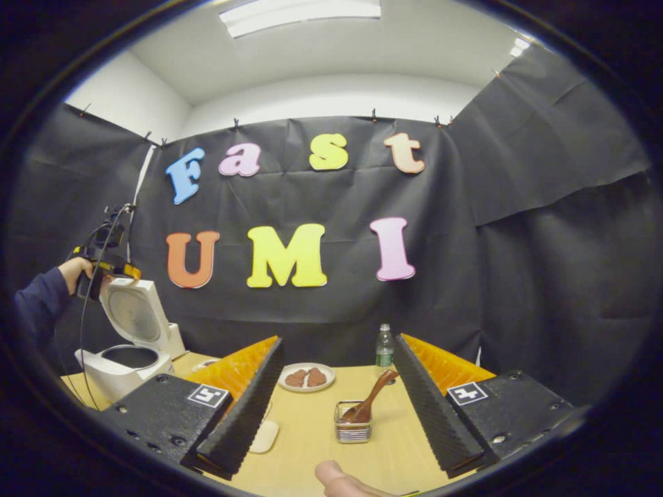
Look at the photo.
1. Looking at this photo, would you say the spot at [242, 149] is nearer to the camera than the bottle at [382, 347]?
No.
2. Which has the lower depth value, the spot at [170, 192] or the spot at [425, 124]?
spot at [170, 192]
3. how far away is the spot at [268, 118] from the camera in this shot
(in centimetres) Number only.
120.4
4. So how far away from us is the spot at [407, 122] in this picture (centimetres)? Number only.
113.2
